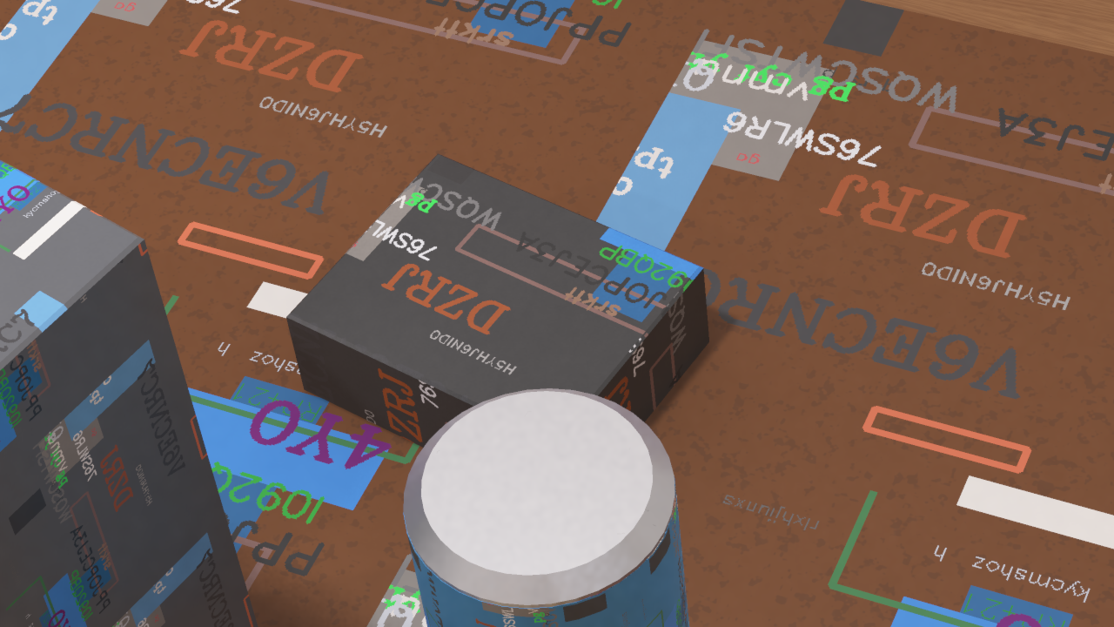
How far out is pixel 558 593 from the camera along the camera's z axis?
1.767 ft

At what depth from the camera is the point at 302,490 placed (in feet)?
2.39

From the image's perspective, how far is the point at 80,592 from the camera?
58.2cm

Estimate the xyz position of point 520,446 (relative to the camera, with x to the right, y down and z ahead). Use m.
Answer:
(-0.007, 0.026, 0.559)

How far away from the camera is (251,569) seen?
714 mm

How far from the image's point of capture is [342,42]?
839 millimetres

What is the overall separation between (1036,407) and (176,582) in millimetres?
235

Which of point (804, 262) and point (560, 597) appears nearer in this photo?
point (560, 597)

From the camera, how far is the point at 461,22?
84.0cm

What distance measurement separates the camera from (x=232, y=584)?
2.064ft

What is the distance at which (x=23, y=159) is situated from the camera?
0.82 m

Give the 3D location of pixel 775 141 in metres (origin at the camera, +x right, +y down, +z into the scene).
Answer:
(0.061, -0.048, 0.796)

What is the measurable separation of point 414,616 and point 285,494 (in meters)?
0.05

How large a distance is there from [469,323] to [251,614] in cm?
11.3

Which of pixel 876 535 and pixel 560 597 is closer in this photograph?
pixel 560 597

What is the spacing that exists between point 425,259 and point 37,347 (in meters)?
0.21

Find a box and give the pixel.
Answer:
[493, 307]

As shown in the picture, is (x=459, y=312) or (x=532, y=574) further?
(x=459, y=312)
